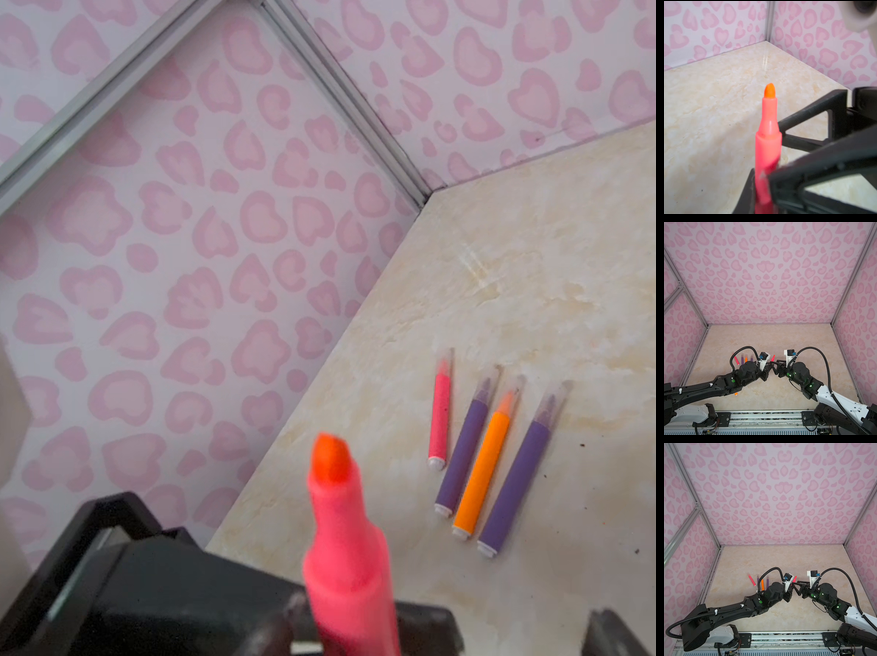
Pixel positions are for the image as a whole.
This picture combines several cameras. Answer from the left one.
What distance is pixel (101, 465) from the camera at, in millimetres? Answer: 699 mm
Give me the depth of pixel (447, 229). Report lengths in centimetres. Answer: 69.9 cm
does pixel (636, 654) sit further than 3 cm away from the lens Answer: yes
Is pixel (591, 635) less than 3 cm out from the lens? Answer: no
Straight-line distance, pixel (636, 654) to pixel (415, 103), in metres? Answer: 0.786 m
